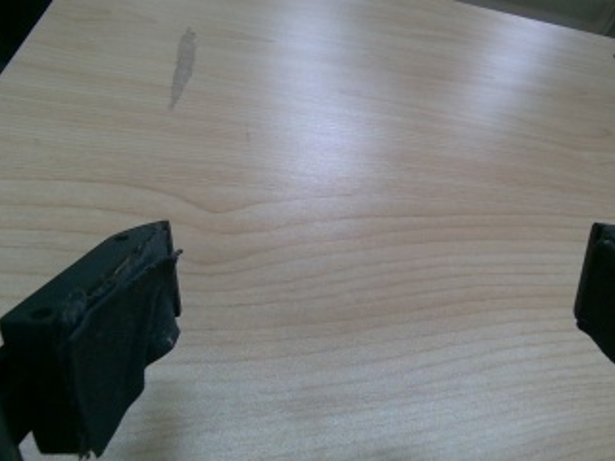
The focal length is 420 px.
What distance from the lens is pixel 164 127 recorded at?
7.45 inches

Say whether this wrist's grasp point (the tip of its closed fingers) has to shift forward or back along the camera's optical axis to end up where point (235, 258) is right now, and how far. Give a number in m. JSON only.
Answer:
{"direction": "forward", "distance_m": 0.035}

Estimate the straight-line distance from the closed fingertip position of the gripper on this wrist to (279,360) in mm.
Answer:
42

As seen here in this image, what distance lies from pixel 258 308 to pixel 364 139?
0.119 metres

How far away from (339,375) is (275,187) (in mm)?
84

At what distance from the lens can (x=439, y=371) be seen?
0.432ft

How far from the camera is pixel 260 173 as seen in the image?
0.182m

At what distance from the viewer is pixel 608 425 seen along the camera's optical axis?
129mm

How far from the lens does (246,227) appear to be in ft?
0.520

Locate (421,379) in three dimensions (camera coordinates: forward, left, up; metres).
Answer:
(0.129, -0.036, -0.047)

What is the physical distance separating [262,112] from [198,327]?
0.126 m

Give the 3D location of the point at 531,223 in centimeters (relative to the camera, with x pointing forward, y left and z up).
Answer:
(19.7, -11.0, 0.3)

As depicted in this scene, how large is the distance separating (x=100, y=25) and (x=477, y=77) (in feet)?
0.844

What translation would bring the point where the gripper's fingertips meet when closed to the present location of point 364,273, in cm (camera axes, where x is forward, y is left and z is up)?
(4.1, -0.4, -0.8)

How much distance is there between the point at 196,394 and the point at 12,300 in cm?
5.9

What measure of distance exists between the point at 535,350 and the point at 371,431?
0.236ft

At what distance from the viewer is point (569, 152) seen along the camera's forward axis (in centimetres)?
25.9

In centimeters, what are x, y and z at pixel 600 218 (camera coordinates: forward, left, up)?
(21.4, -15.8, 0.7)

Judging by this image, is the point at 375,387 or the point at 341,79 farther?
the point at 341,79

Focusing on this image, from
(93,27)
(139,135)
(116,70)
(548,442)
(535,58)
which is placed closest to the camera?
(548,442)

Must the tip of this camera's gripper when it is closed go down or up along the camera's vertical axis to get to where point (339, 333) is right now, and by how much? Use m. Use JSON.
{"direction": "down", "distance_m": 0.026}

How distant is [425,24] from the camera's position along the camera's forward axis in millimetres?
374

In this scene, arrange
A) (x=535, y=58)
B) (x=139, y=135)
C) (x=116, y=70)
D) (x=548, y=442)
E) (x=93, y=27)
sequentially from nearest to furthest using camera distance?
(x=548, y=442), (x=139, y=135), (x=116, y=70), (x=93, y=27), (x=535, y=58)

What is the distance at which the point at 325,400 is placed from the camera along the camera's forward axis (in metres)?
0.119

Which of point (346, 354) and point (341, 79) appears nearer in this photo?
point (346, 354)

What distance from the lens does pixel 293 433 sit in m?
0.111

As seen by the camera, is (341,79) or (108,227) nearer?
(108,227)
